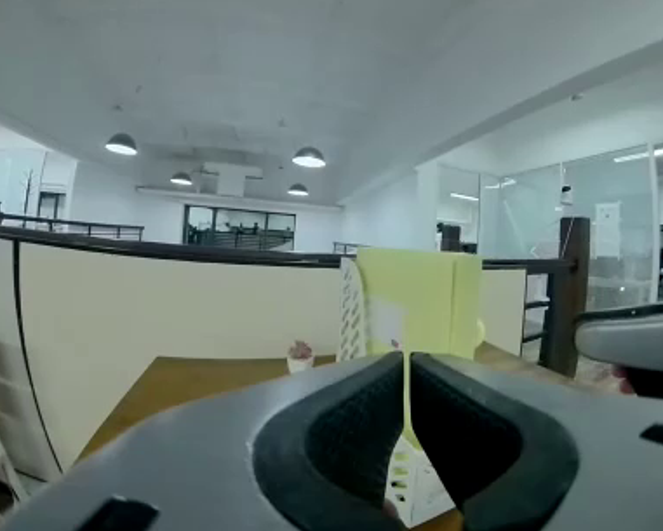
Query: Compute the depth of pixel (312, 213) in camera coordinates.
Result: 5.92m
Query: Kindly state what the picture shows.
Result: The picture shows a gripper with dark jaws in front of a yellow-green upright object on a wooden surface inside a bright office-like space.
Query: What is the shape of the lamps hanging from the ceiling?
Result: Dome-shaped
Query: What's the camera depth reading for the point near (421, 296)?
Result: 0.26m
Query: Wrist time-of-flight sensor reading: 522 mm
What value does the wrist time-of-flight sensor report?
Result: The wrist time-of-flight sensor reports 522 mm.
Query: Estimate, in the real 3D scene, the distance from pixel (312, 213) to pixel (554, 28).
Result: 5.36m
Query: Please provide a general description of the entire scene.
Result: The view is of an office-like interior with white walls, dome-shaped ceiling lamps and glass partitions. In the foreground, a gripper with dark jaws is positioned before a wooden surface bearing a yellow-green upright item, a perforated white holder and a small potted plant. A cream panel with a dark top edge stands behind the surface.
